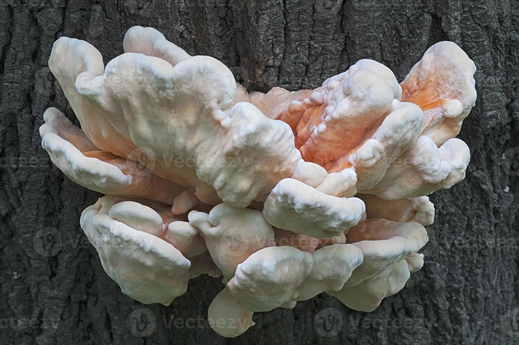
**Question:** Can you tell how far the chicken-of-the-woods mushroom is from the camera, in centimeters?
**Answer:** 53.3 cm.

**Question:** how long is the thing, the chicken-of-the-woods mushroom
Answer in centimeters.
**Answer:** 34.0 cm.

